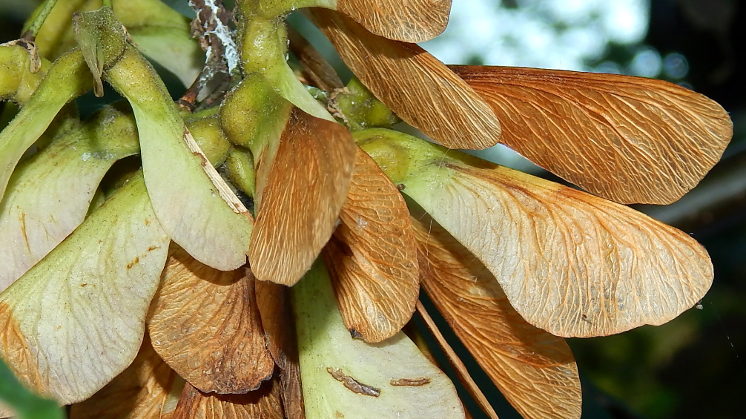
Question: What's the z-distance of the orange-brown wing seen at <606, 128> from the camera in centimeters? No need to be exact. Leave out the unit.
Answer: 13

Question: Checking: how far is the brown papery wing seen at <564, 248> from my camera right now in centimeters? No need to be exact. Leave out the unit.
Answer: 13

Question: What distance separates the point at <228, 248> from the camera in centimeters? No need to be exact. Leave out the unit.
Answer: 12

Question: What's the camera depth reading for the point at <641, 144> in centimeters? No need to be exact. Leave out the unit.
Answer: 13

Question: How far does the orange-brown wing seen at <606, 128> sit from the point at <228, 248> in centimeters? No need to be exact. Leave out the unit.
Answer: 4

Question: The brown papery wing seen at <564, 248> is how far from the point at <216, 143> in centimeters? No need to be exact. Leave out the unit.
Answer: 3

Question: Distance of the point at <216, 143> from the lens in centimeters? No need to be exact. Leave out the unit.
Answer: 13

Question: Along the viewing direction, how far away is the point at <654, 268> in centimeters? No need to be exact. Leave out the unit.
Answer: 12

